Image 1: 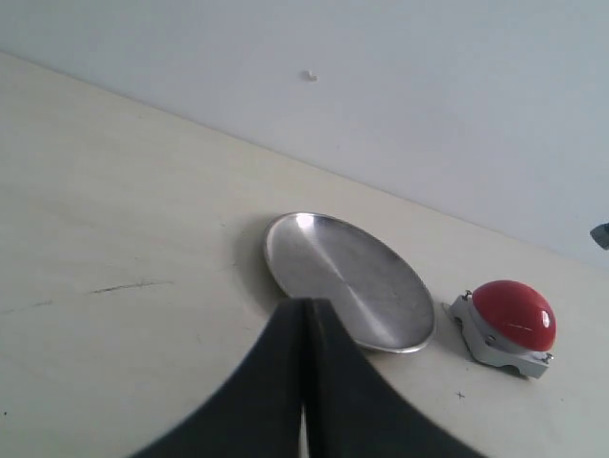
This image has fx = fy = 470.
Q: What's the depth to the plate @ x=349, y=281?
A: It's about 502 millimeters away.
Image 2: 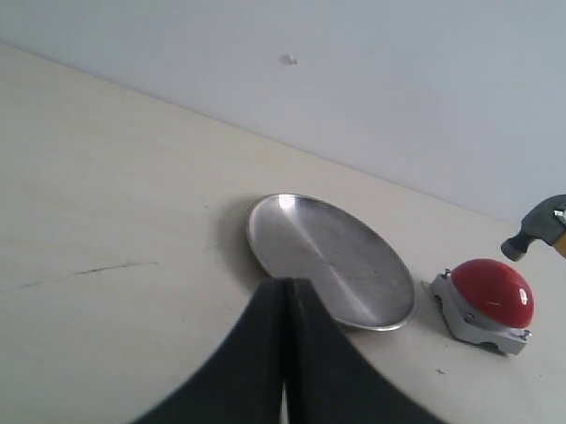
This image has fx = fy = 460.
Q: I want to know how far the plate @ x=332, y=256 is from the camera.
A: Looks like 509 millimeters.
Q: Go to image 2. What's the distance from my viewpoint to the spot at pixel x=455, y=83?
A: About 679 millimeters.
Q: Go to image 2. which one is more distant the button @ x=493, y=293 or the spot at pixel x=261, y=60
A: The farther one is the spot at pixel x=261, y=60.
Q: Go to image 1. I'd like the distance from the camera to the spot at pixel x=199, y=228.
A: It's about 465 millimeters away.
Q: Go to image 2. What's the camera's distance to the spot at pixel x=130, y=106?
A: Looks like 595 millimeters.
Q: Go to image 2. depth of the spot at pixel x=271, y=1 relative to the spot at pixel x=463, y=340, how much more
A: The spot at pixel x=271, y=1 is 87 millimeters farther back.
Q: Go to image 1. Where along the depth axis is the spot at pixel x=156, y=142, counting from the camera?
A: Its depth is about 565 millimeters.
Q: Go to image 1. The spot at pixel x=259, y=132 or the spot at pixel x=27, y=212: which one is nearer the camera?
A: The spot at pixel x=27, y=212, by the look of it.
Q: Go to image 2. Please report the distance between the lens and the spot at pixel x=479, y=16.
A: Approximately 622 millimeters.
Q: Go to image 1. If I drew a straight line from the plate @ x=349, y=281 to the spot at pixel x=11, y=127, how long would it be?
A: Just about 372 millimeters.
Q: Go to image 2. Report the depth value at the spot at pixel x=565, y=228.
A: About 415 millimeters.
